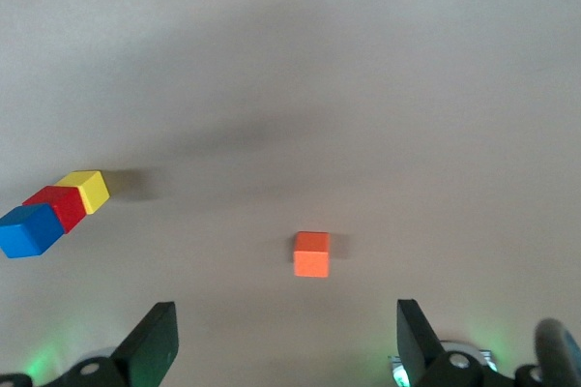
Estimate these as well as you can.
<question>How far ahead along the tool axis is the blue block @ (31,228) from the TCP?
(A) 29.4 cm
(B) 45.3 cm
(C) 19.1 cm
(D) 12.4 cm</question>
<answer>A</answer>
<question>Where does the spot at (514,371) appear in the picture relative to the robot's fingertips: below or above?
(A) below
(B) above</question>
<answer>A</answer>
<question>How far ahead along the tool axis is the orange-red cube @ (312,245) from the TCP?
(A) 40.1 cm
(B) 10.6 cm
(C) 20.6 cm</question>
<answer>A</answer>
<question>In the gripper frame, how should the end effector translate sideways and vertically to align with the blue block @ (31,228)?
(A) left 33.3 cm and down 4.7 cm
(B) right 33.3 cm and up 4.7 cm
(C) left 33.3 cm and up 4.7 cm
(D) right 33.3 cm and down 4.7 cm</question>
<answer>A</answer>
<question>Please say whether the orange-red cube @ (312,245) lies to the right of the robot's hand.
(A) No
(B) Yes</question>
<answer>B</answer>
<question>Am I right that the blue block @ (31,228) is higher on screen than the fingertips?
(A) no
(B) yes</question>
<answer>B</answer>
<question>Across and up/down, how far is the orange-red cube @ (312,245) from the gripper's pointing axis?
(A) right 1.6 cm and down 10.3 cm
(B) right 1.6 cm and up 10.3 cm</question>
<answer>A</answer>
